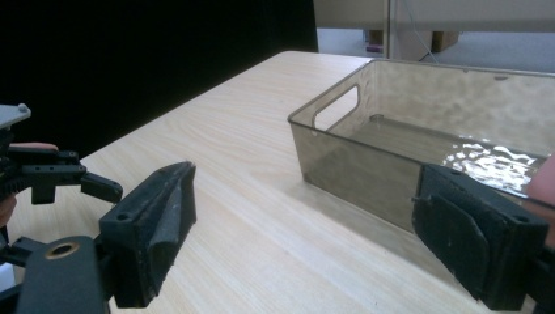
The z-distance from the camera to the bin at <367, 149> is 20.7cm.
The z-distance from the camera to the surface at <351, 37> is 279.7cm.
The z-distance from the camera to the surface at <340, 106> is 41.6cm.
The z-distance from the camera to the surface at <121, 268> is 6.5cm.
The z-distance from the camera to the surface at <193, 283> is 23.8cm.
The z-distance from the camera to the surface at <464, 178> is 8.1cm.
